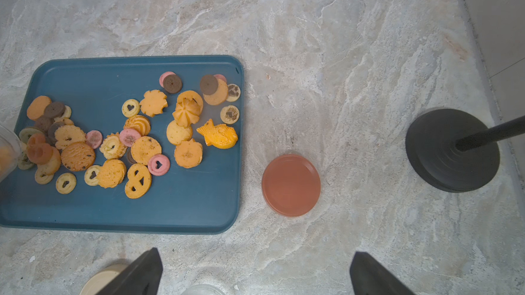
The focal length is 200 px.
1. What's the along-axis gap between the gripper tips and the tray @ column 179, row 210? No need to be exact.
roughly 162 mm
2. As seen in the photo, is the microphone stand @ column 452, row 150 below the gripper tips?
no
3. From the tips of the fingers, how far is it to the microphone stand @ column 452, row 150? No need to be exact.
roughly 335 mm
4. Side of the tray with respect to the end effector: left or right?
left
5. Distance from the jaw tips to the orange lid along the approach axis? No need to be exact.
roughly 167 mm
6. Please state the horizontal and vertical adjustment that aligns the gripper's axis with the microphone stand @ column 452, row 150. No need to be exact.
right: 275 mm / down: 41 mm
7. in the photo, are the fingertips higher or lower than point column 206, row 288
higher
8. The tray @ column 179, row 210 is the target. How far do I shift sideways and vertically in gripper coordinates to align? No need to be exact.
left: 114 mm / down: 124 mm
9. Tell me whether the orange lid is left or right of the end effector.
right
